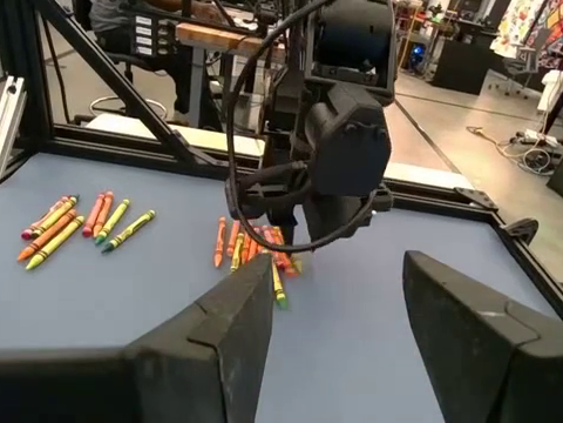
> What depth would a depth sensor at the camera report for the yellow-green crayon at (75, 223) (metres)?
~0.431 m
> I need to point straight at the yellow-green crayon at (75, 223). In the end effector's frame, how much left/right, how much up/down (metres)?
0.267 m left, then 0.112 m down
